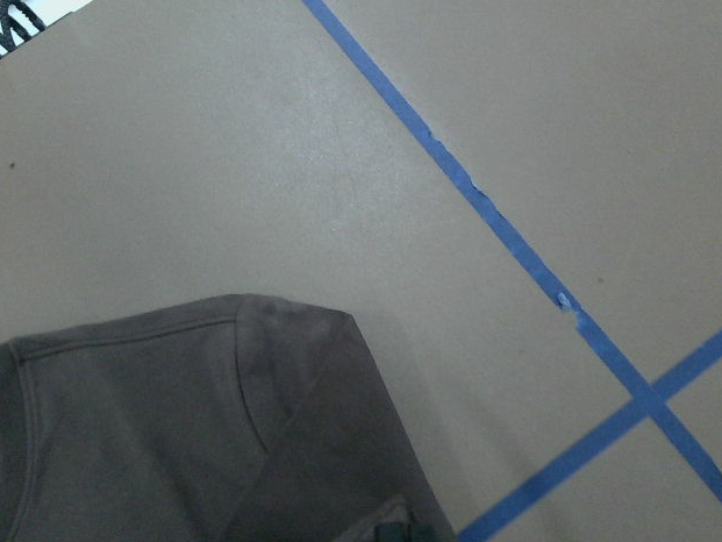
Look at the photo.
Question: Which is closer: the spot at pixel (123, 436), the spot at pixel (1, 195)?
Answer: the spot at pixel (123, 436)

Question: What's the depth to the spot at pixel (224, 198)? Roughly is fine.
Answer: 31 centimetres

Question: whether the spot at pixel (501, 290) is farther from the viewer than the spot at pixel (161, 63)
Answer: no

